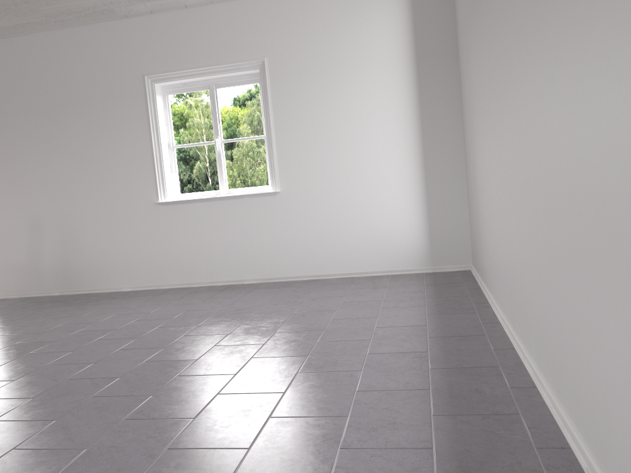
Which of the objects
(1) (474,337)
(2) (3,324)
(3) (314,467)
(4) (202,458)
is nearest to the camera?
(3) (314,467)

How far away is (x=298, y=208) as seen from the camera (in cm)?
523

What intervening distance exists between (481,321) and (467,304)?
466 mm

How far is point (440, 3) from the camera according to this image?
4.81 meters

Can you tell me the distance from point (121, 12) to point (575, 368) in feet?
16.8

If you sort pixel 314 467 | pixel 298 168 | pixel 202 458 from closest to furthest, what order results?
pixel 314 467
pixel 202 458
pixel 298 168

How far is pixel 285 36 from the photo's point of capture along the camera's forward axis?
509cm

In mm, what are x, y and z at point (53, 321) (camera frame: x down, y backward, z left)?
(671, -4404, 2074)

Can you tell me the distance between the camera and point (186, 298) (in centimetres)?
490

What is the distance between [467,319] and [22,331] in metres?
3.19

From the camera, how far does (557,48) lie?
5.15 feet

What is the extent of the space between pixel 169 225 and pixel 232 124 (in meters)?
1.17

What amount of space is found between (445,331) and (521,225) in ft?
3.05

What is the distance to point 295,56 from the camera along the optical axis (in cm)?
509

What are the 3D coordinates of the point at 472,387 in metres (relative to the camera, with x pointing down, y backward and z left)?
(0.61, -2.23, -0.63)

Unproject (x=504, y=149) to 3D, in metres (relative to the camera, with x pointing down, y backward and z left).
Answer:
(-0.41, -2.67, -0.90)

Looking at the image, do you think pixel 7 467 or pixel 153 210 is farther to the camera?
pixel 153 210

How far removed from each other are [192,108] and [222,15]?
0.94 m

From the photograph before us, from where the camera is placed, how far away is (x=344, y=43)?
5.00 m

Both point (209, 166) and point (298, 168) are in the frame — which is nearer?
point (298, 168)

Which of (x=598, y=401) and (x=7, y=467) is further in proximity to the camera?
(x=7, y=467)

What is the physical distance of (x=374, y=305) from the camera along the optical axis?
12.8 ft

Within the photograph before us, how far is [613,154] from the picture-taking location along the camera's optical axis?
119 cm
